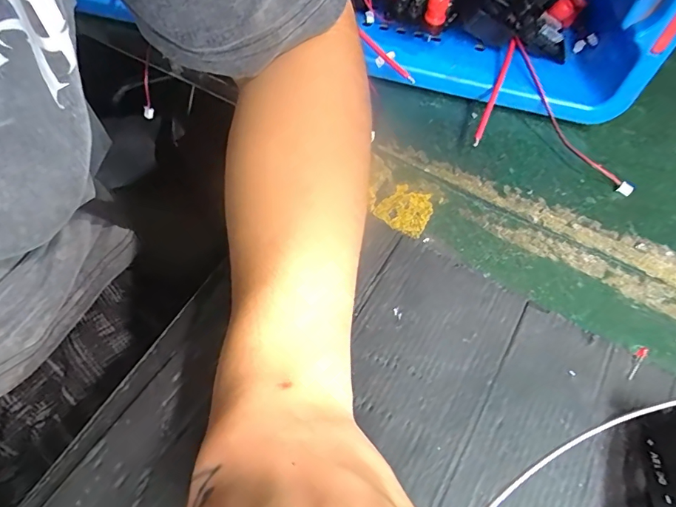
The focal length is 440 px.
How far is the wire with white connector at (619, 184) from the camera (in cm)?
33.0
